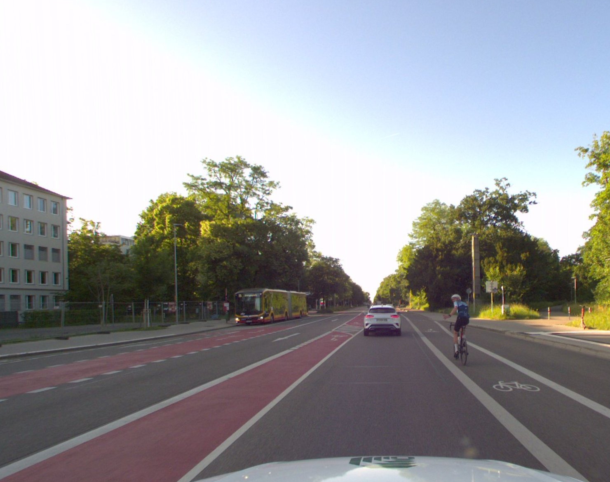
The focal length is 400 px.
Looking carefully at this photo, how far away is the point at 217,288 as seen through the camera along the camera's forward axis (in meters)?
53.5

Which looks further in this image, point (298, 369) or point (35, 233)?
point (35, 233)

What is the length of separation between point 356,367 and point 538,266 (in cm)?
5369

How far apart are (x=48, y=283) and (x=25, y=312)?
4899 mm

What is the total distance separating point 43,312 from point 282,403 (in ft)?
207

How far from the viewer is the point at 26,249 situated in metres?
59.0

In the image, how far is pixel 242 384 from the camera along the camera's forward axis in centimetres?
759

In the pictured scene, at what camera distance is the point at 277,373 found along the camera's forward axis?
8.88m

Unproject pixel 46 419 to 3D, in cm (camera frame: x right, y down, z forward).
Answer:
(-359, 253, 610)

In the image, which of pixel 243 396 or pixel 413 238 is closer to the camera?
pixel 243 396

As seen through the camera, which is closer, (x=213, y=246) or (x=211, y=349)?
(x=211, y=349)

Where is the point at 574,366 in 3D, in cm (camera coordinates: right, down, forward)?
(627, 282, 808)

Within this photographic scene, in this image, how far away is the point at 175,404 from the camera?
6.36 metres

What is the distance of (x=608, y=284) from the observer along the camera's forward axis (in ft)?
99.0

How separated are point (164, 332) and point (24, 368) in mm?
16173

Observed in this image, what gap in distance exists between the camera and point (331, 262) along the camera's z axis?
3086 inches

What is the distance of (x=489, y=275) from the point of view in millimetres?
52743

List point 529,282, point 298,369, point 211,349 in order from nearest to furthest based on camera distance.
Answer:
point 298,369 < point 211,349 < point 529,282

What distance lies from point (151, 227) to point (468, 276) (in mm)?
50979

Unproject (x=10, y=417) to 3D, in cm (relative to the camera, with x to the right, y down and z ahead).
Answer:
(-422, 260, 639)

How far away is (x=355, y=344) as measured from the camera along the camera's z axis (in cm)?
1515

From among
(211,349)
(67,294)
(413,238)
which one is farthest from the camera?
(413,238)

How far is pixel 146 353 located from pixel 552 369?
1372cm
